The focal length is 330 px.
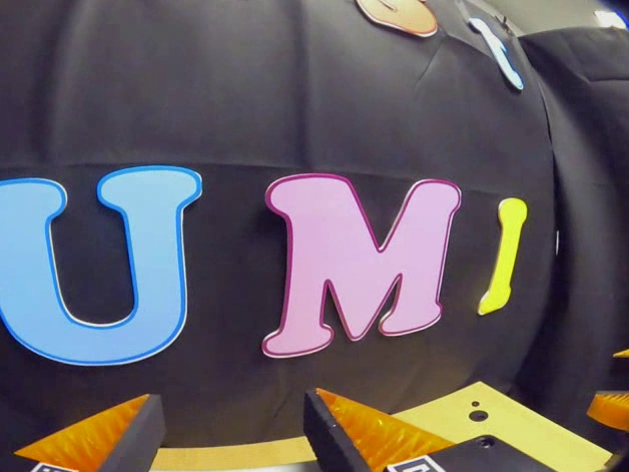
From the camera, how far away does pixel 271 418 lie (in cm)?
50.2

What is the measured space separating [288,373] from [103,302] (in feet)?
1.047

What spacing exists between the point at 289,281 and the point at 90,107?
0.374m

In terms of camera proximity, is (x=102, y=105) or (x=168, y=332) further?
(x=168, y=332)

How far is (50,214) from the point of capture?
28.3 centimetres

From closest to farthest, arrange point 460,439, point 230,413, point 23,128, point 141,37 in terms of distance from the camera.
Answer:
point 23,128
point 141,37
point 230,413
point 460,439

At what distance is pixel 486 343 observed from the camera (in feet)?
2.379

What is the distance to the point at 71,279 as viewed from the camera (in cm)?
31.3

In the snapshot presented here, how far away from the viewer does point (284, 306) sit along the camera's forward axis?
44.7 centimetres

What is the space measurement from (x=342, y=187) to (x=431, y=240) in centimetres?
20.8

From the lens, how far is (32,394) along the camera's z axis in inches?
11.92

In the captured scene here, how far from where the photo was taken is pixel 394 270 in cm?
51.5

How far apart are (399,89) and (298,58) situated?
0.176 meters

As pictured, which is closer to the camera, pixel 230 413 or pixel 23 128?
pixel 23 128

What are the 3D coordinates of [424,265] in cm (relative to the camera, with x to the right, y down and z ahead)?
(19.7, 5.5, 54.3)

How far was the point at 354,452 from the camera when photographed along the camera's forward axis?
8.2 centimetres

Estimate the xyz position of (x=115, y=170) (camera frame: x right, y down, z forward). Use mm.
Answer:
(-230, -93, 319)

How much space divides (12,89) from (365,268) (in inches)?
23.15

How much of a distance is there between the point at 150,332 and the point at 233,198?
233 mm

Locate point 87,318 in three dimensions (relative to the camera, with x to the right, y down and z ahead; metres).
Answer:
(-0.294, 0.125, 0.331)

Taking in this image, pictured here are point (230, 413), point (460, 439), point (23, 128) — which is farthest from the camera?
point (460, 439)

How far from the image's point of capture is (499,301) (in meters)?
0.696
